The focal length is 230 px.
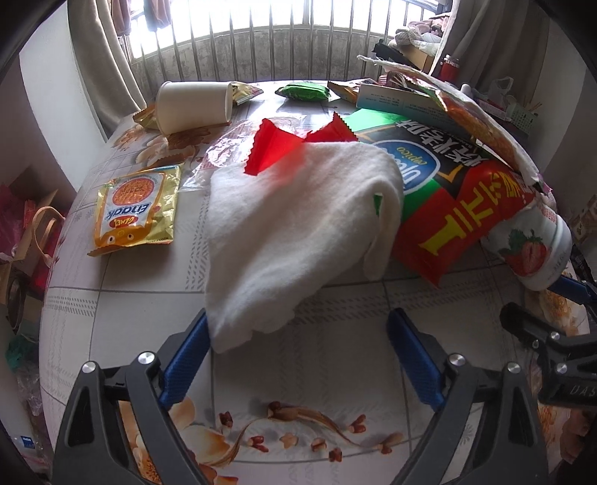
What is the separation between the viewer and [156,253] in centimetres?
14.5

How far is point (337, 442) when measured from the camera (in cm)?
8.6

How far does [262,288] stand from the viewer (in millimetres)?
99

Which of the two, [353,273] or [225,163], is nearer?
[353,273]

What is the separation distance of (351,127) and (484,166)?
11.2 cm

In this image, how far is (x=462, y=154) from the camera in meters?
0.112

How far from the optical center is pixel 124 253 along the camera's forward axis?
143 millimetres

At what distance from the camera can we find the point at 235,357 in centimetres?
11.1

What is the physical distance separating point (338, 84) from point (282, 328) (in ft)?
1.101

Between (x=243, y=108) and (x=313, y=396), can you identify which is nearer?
(x=313, y=396)

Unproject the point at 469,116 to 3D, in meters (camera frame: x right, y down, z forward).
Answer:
(0.099, -0.078, 0.088)

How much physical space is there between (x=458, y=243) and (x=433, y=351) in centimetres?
6.4

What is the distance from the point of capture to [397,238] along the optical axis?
12.2 cm

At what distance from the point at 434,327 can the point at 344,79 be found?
2.138 meters

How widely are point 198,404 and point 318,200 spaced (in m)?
0.125

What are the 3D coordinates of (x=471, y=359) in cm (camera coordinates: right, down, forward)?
(11.0, 6.9, 10.3)

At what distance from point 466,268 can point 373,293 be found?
3.20 inches

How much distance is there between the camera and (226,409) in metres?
0.096

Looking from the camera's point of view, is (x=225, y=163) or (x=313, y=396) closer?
(x=313, y=396)

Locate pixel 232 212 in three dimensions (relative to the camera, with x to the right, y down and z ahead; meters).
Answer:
(-0.035, -0.020, 0.115)

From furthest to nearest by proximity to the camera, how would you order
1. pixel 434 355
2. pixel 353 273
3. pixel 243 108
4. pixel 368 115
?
pixel 243 108 > pixel 368 115 > pixel 353 273 > pixel 434 355

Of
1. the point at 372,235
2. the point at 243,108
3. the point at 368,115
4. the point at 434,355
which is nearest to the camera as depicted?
the point at 434,355

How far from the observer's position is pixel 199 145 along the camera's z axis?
0.221 meters
